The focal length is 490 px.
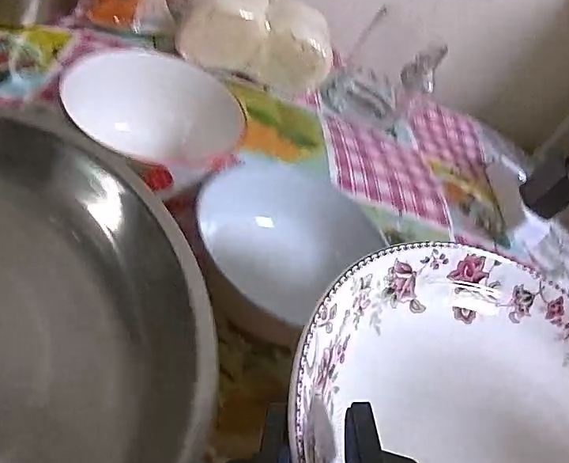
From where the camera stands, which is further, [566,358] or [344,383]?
[566,358]

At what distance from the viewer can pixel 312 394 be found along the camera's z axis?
11.7cm

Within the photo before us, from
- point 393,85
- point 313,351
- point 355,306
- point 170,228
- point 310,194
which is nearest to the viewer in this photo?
point 313,351

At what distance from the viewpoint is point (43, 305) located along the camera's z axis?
0.18 m

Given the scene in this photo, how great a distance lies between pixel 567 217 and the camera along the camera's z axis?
637mm

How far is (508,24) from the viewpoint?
612mm

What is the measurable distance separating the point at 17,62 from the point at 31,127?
17.9 cm

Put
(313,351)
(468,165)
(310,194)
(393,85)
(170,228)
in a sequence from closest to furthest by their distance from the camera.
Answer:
(313,351) → (170,228) → (310,194) → (393,85) → (468,165)

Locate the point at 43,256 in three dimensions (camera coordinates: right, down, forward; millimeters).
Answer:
(-107, 9, 197)

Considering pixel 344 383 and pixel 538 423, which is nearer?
pixel 344 383

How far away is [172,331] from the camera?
0.591ft

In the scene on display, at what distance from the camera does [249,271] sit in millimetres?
273

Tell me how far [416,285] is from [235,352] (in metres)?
0.12

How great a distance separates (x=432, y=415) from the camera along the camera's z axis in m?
0.15

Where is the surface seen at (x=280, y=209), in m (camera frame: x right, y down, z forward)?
(-0.002, -0.013, 0.292)

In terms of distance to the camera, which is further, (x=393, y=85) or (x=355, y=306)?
(x=393, y=85)

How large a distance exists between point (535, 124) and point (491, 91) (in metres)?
0.12

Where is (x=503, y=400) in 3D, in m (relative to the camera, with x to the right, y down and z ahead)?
(0.086, 0.064, 0.167)

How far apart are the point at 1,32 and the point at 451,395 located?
43.5 centimetres

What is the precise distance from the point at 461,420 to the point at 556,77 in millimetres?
718

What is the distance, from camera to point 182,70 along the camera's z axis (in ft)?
1.00

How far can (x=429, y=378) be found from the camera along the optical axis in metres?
0.16

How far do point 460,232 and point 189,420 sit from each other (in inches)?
13.93
